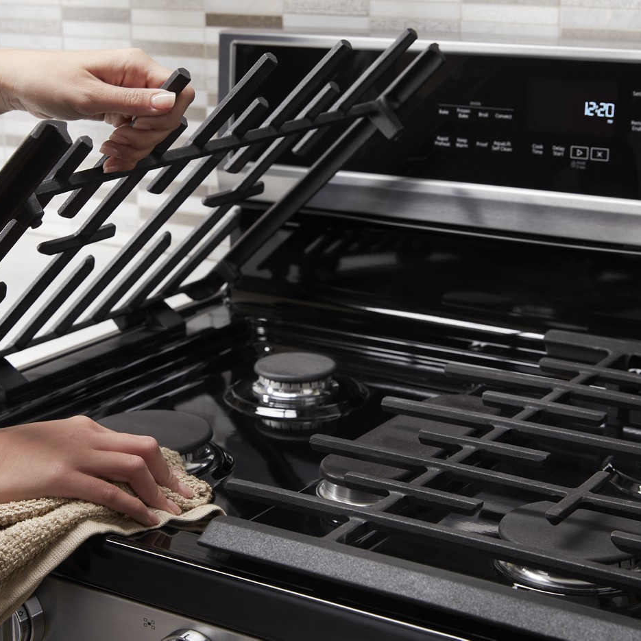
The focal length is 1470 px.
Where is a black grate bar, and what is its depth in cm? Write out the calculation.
Location: (210, 149)
Edge pixels: (37, 190), (382, 106)
Span in the image = sqrt((382 - 37)**2 + (190 - 106)**2) = 355 px
True span ~ 27.1 cm
Distance from the camera = focal length * true span / span in the image = 1470 * 27.1 / 355 = 112.2 cm
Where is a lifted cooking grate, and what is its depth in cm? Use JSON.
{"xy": [142, 259], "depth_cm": 130.3}
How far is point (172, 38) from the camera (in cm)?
161.0
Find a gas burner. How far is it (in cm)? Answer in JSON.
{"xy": [576, 544], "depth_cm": 92.8}
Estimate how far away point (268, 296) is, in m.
1.483
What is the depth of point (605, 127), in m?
1.260
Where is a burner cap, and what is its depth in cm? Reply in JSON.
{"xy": [570, 532], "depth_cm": 94.4}
